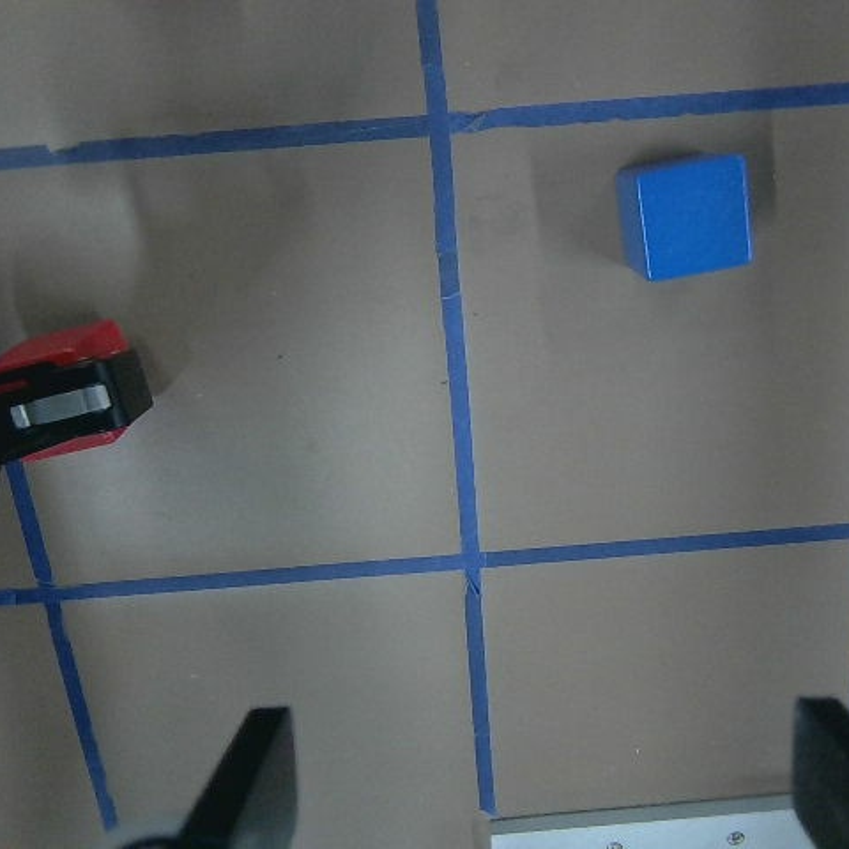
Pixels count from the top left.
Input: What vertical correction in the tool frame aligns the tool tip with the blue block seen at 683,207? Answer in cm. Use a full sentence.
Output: To bring the jaws onto the blue block seen at 683,207 vertically in the wrist view, the gripper should travel 13.4 centimeters up.
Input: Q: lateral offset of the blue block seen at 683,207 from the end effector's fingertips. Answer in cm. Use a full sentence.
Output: The arm's lateral step to align the jaws with the blue block seen at 683,207 is 7.8 centimeters right.
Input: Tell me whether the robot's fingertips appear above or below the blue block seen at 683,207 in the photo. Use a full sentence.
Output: The robot's fingertips appear below the blue block seen at 683,207 in the photo.
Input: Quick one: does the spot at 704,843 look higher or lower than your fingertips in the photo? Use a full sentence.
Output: In the photo, the spot at 704,843 appears lower than the fingertips.
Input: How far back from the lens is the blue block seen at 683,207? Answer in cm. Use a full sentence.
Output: From where the picture was taken, the blue block seen at 683,207 is about 36.7 centimeters away.
